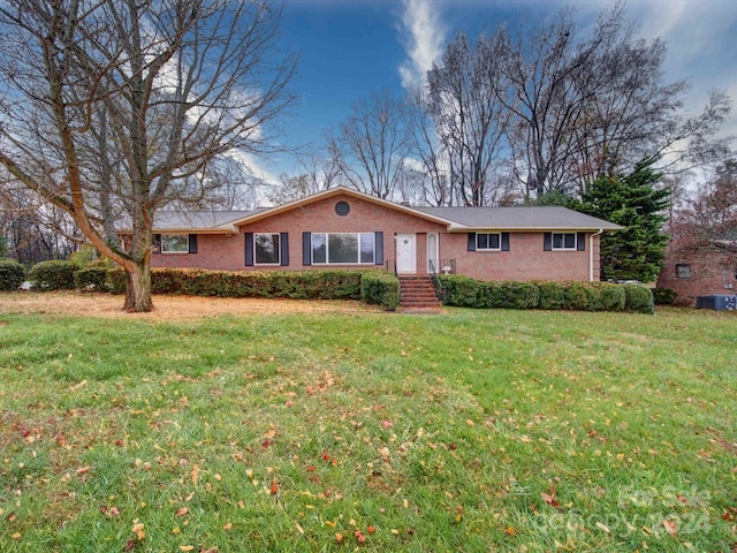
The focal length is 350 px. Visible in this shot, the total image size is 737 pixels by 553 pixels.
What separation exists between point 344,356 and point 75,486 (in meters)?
3.63

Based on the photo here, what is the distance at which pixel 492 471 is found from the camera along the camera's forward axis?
2721 millimetres

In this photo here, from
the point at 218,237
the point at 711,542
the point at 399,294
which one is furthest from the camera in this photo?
the point at 218,237

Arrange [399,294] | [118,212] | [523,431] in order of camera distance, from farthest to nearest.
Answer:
[399,294] > [118,212] > [523,431]

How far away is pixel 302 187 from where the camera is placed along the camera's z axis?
29.5 metres

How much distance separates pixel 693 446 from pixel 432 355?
10.5 feet

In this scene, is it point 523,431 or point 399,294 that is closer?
point 523,431

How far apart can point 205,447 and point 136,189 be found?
8552mm

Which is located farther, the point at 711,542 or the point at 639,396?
the point at 639,396

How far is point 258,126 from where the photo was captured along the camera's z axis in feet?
27.8

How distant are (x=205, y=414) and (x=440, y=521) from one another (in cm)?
251

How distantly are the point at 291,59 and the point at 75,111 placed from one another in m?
4.65

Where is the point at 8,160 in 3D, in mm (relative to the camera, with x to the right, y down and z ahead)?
(-6422, -2065, 6172)

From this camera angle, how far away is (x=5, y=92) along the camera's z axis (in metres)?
6.33

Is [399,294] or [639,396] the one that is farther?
[399,294]

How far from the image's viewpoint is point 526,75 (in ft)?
87.6

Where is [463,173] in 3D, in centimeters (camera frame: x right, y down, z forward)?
(831, -902, 3027)

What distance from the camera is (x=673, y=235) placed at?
17.9m

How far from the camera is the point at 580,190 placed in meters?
25.5

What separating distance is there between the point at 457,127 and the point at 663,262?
18141 millimetres

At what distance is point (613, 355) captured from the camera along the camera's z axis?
6320 millimetres

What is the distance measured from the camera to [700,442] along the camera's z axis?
3.26 m

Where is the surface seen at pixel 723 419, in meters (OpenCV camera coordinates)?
(3.92, 1.58, 3.82)
